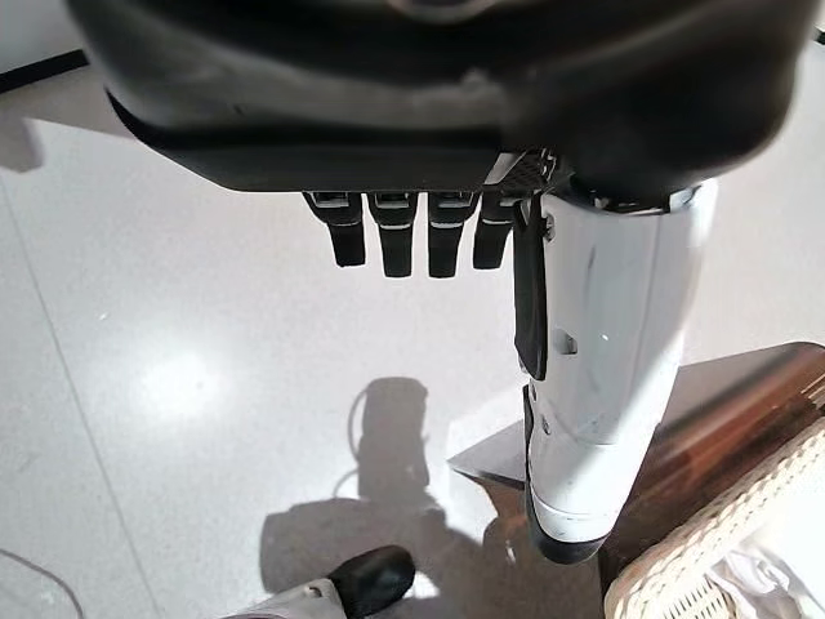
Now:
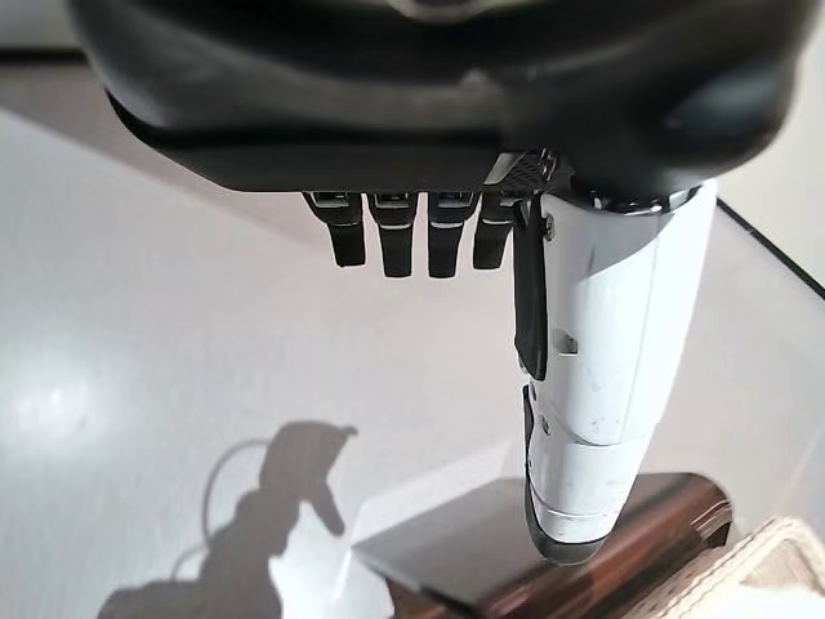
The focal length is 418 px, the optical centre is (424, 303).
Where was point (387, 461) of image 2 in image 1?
[467, 382]
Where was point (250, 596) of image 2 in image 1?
[367, 509]
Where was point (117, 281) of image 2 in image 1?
[196, 260]
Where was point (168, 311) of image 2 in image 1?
[244, 279]
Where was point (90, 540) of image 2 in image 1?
[229, 478]
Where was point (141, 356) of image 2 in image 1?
[232, 322]
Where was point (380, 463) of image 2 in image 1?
[461, 385]
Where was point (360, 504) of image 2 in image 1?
[448, 423]
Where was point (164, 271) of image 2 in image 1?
[232, 243]
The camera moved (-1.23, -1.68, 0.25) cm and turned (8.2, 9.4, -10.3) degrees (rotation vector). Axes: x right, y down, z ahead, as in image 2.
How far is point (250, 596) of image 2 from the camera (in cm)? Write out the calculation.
Match in image 1: (367, 509)
Lens distortion: small
Without the rotation = (367, 509) rotated by (-8.2, -9.4, 10.3) degrees = (239, 579)
Parallax in y = 579 − 596 = -17 px
Pixels from centre = 579 − 303 = 276 px
Depth = (focal length × move down − pixels from centre × move ahead) ÷ parallax = (418 × (-1.68) − 276 × 0.25) ÷ (-17) = (-702.24 − 69) ÷ (-17) = -771.24 ÷ (-17) = 45.4 cm
